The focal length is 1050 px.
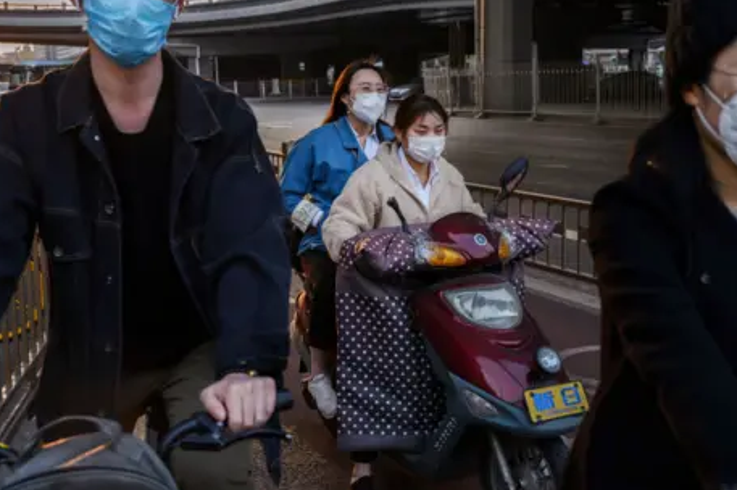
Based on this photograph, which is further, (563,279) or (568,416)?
(563,279)

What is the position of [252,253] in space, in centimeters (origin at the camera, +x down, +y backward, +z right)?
(2, -224, -25)

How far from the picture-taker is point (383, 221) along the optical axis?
498 centimetres

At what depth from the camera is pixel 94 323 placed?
231 cm

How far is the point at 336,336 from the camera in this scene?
530 centimetres

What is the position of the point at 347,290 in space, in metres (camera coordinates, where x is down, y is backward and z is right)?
(0.21, -4.70, -0.09)

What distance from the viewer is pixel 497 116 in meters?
24.9

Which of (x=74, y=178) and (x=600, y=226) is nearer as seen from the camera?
(x=600, y=226)

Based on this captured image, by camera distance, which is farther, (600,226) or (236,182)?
(236,182)

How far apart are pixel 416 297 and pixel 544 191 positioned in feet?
43.2

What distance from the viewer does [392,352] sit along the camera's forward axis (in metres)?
4.56

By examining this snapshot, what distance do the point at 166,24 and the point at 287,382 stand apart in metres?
4.50

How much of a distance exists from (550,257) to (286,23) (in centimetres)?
6347

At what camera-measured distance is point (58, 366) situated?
7.82ft

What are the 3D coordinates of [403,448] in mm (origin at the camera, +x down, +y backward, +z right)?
(870, -4458, 151)

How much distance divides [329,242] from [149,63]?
2436 millimetres

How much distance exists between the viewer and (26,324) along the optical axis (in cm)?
617

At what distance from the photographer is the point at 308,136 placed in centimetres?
600

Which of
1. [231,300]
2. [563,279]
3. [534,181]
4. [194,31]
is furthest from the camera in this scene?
[194,31]

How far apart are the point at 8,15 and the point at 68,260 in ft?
265

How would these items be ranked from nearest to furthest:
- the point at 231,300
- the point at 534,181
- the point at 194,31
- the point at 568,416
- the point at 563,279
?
1. the point at 231,300
2. the point at 568,416
3. the point at 563,279
4. the point at 534,181
5. the point at 194,31

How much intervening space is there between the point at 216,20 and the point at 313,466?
230 ft

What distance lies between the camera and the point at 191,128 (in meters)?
2.29
